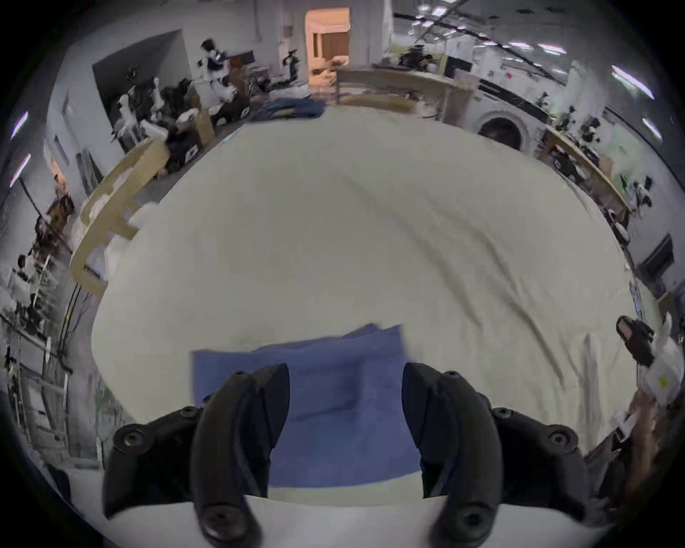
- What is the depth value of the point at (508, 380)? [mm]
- 180 millimeters.
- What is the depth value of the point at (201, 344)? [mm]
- 211 millimeters.
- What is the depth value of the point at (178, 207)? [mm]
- 361 millimeters.
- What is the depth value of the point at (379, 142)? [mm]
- 480 millimeters.
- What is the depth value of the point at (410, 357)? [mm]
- 208 millimeters.
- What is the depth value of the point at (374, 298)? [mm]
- 246 millimeters.
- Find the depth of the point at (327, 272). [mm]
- 265 millimeters.
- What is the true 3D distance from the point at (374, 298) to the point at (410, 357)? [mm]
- 83 millimeters.
